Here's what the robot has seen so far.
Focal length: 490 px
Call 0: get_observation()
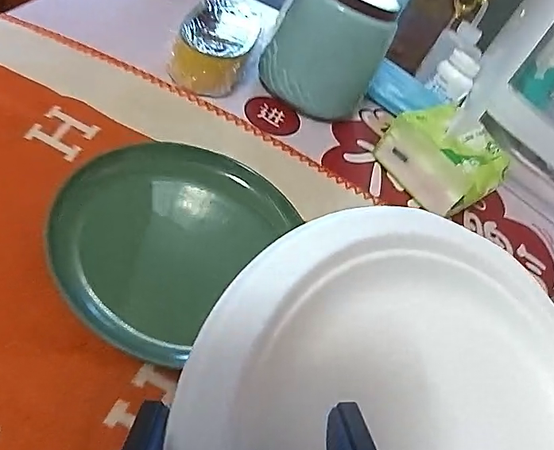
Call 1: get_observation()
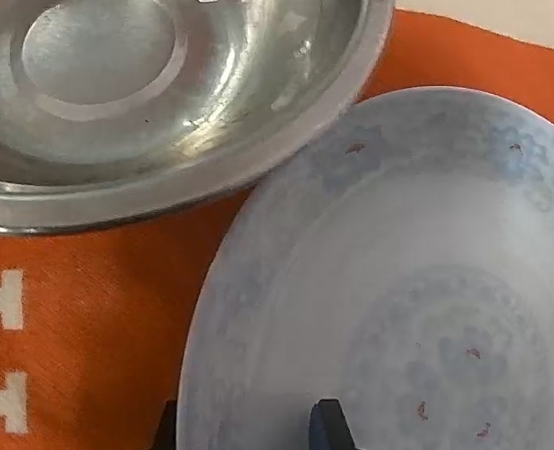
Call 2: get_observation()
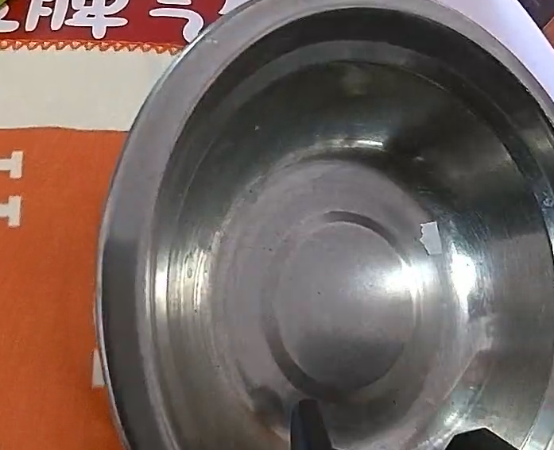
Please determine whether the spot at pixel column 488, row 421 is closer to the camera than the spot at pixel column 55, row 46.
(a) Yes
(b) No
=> (a) Yes
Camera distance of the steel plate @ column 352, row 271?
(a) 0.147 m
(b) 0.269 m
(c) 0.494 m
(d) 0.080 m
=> (a) 0.147 m
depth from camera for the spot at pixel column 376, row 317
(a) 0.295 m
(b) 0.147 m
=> (b) 0.147 m
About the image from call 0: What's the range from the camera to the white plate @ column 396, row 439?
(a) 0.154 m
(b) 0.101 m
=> (a) 0.154 m
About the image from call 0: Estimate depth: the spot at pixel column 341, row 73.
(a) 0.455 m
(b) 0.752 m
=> (a) 0.455 m
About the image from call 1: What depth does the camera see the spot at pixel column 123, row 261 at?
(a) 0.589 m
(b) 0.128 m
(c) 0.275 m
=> (b) 0.128 m
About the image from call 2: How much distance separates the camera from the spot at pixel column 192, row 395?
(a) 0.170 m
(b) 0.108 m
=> (b) 0.108 m
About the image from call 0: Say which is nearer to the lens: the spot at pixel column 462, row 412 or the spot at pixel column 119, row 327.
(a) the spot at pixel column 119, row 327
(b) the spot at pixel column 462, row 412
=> (b) the spot at pixel column 462, row 412
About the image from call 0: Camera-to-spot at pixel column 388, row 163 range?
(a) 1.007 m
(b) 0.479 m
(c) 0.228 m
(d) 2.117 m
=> (b) 0.479 m
